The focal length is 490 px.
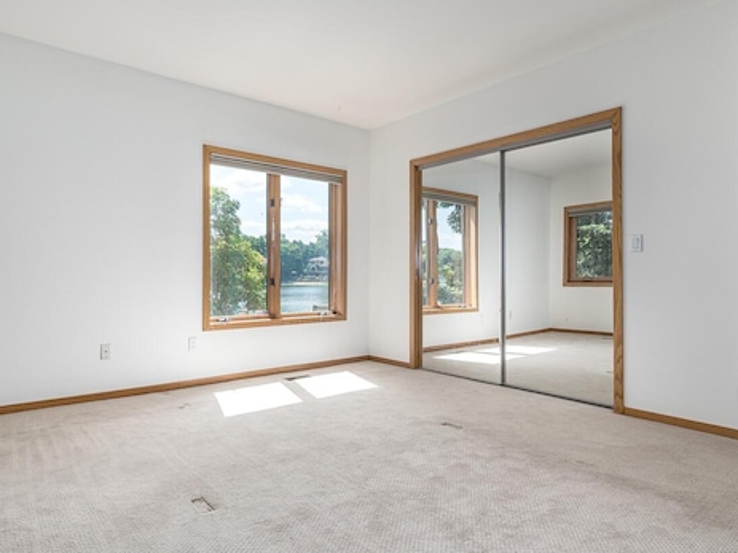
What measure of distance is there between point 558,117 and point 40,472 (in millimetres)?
4139

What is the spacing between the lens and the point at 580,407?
378 cm

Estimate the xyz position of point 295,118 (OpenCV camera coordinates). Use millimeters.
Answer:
(-757, -1599, 4952)

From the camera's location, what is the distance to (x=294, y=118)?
494 cm

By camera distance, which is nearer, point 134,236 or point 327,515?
point 327,515

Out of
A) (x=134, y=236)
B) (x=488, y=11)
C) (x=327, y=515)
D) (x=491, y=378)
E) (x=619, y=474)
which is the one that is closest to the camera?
(x=327, y=515)

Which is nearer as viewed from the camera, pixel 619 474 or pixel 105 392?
pixel 619 474

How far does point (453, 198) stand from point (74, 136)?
11.8ft

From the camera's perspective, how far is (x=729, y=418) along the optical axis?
315cm

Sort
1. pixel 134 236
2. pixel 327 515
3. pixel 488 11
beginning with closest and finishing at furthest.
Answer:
pixel 327 515, pixel 488 11, pixel 134 236

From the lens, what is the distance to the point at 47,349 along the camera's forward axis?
3395mm

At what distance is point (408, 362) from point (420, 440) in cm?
228

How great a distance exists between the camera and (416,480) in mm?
2335

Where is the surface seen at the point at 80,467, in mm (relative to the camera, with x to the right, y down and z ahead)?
(-1470, 973, 2366)

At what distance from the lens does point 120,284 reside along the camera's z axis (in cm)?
375

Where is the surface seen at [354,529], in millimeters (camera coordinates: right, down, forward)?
(-60, 969, 1864)

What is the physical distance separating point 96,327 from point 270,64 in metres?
2.47

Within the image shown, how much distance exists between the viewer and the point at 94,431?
293cm

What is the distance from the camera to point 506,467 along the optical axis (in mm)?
2528

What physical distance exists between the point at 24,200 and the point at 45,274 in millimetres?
548

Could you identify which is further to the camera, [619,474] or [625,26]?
[625,26]

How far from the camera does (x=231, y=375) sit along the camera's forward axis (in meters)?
4.42

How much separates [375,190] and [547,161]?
1865mm
